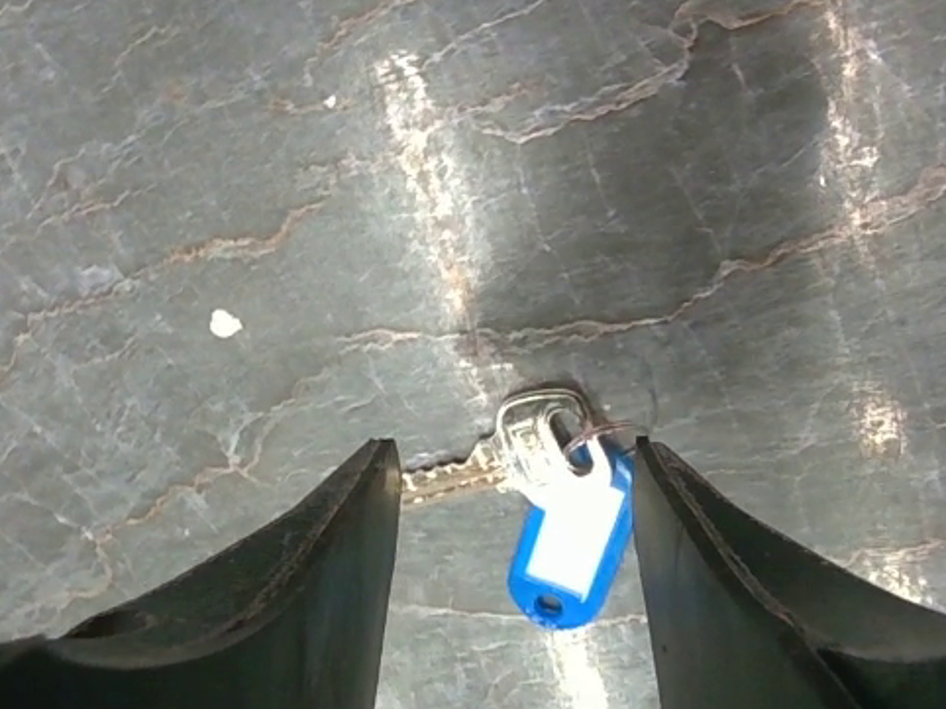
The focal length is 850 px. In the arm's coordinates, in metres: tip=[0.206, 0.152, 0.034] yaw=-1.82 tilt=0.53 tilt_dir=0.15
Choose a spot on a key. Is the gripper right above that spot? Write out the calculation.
Key: at (515, 460)
Spot straight below the gripper: (542, 403)
Error right in the image ≈ -0.006 m
Error up in the image ≈ -0.014 m
Image right, in the arm's axes = (cos(yaw), sin(yaw)) = (cos(-1.82), sin(-1.82)) = (-0.247, -0.969)
Image up, in the arm's axes = (-sin(yaw), cos(yaw)) = (0.969, -0.247)
Move = error right × image right + error up × image up = -0.006 × (-0.247, -0.969) + (-0.014) × (0.969, -0.247) = (-0.012, 0.009) m
Goal = tip + move = (0.206, 0.152) + (-0.012, 0.009) = (0.194, 0.161) m
Distance to move = √((-0.012)² + 0.009²) = 0.015 m
Lined up (within 0.02 m)? 0.015 < 0.02, so yes
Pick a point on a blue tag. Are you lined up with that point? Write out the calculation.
Blue tag: at (579, 523)
Spot straight below the gripper: (542, 403)
Error right in the image ≈ 0.008 m
Error up in the image ≈ -0.027 m
Image right, in the arm's axes = (cos(yaw), sin(yaw)) = (cos(-1.82), sin(-1.82)) = (-0.247, -0.969)
Image up, in the arm's axes = (-sin(yaw), cos(yaw)) = (0.969, -0.247)
Move = error right × image right + error up × image up = 0.008 × (-0.247, -0.969) + (-0.027) × (0.969, -0.247) = (-0.028, -0.001) m
Goal = tip + move = (0.206, 0.152) + (-0.028, -0.001) = (0.178, 0.151) m
Distance to move = √((-0.028)² + (-0.001)²) = 0.028 m
Lined up (within 0.02 m)? 0.028 ≥ 0.02, so no
